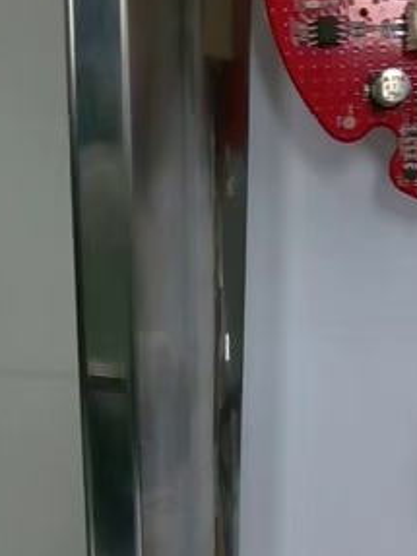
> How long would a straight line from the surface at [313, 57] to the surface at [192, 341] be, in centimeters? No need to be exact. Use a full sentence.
The surface at [192, 341] lies at a distance from the surface at [313, 57] of about 6 cm.
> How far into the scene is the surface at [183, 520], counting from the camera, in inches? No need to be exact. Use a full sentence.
The depth of the surface at [183, 520] is 6 in.
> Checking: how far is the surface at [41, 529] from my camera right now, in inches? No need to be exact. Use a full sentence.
The surface at [41, 529] sits 7 in from the camera.
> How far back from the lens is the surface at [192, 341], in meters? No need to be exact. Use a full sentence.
The range from the camera to the surface at [192, 341] is 0.16 m.
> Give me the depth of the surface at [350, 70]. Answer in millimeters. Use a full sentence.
The depth of the surface at [350, 70] is 146 mm.
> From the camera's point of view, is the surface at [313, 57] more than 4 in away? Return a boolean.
true
